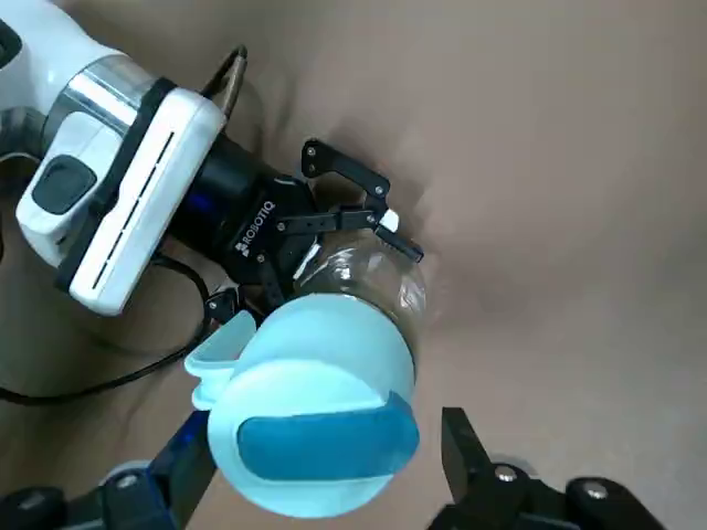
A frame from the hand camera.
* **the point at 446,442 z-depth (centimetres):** 13.3
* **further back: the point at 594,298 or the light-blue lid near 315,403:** point at 594,298
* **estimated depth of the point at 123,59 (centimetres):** 24.6
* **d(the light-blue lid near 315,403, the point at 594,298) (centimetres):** 25.6
